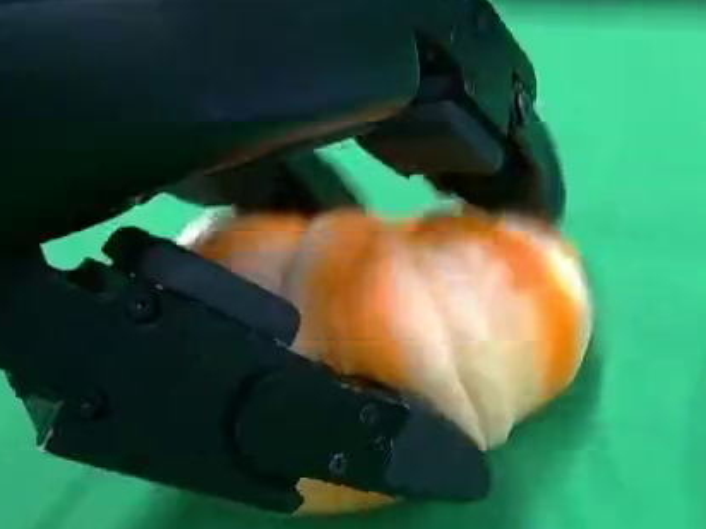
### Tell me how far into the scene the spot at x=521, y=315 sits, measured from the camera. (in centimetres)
12.8

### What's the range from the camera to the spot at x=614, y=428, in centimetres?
13.8

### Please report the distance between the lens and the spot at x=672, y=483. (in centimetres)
12.4

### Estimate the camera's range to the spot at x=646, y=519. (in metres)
0.119

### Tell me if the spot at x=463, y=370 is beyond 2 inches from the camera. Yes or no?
Yes

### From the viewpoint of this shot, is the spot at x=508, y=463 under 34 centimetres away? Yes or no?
Yes

